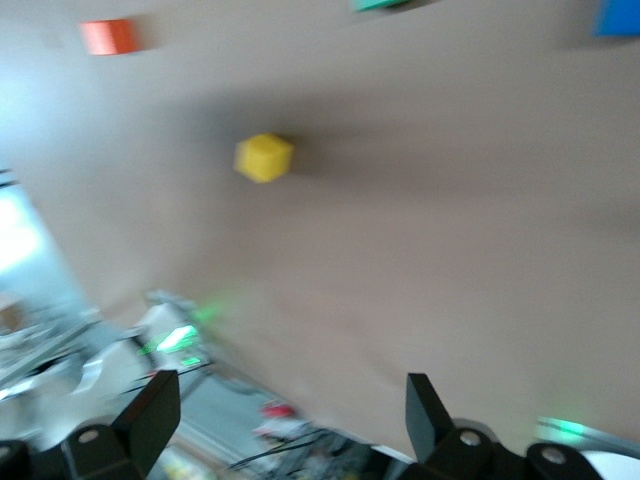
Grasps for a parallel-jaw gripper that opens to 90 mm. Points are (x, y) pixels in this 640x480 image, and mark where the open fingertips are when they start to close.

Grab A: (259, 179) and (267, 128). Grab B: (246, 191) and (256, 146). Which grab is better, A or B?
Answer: A

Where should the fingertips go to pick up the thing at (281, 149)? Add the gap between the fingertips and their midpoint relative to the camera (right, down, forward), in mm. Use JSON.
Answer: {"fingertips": [[269, 130], [270, 186]], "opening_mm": 88, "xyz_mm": [-77, -121, 573]}

